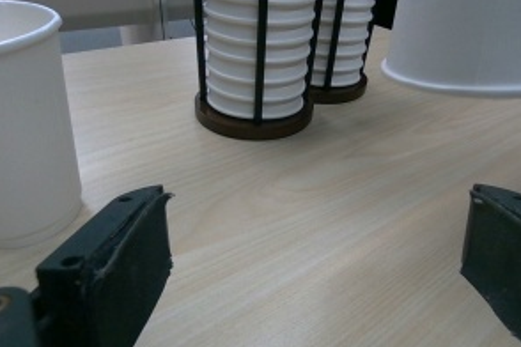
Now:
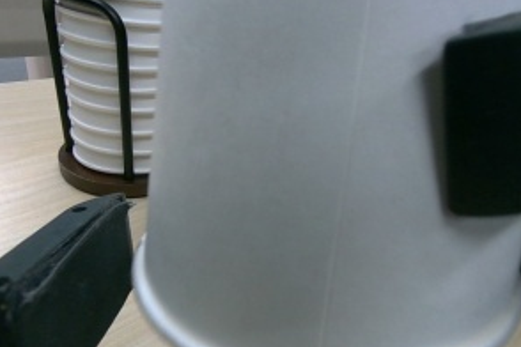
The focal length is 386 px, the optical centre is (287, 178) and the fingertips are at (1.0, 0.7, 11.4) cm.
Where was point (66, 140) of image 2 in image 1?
[200, 90]
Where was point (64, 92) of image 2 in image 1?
[203, 47]
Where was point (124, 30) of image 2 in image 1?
out of view
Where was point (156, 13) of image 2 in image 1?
out of view
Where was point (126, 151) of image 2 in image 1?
[257, 98]
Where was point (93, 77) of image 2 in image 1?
[233, 30]
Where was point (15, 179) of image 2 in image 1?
[161, 123]
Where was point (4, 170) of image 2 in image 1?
[150, 116]
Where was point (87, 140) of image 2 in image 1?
[223, 88]
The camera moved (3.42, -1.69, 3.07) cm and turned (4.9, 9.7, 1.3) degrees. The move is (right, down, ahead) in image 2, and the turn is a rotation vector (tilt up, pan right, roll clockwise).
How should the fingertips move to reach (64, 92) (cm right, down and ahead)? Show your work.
Match in image 1: (203, 47)
Lens distortion: small
With the camera's turn undone = (203, 47) rotated by (-4.9, -9.7, -1.3) degrees = (132, 80)
Shift in x = 132 - 64 = 68 px
Pixels from centre = 132 - 287 = -155 px
Depth = (focal length * move right - pixels from centre * move ahead) / shift = (386 * 3.42 - (-155) * 3.07) / 68 = (1320.12 - (-475.85)) / 68 = 1795.97 / 68 = 26.4 cm
Right of the camera = (x - centre x) * depth / focal length = (64 - 287) * 26.4 / 386 = -15.3 cm
Down from the camera = (y - centre y) * depth / focal length = (92 - 178) * 26.4 / 386 = -5.9 cm
Offset = (right, down, depth) - fingertips = (-15.3, -5.9, 26.4) - (1.0, 0.7, 11.4) = (-16.3, -6.6, 15.0) cm
Between the fingers? no
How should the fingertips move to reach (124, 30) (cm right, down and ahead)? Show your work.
Match in image 1: out of view, so can't triangulate
Estimated depth: about 21.6 cm
Right of the camera = (x - centre x) * depth / focal length = (124 - 287) * 21.6 / 386 = -9.1 cm
Down from the camera = (y - centre y) * depth / focal length = (30 - 178) * 21.6 / 386 = -8.3 cm
Offset = (right, down, depth) - fingertips = (-9.1, -8.3, 21.6) - (1.0, 0.7, 11.4) = (-10.1, -9.0, 10.2) cm
Between the fingers? no
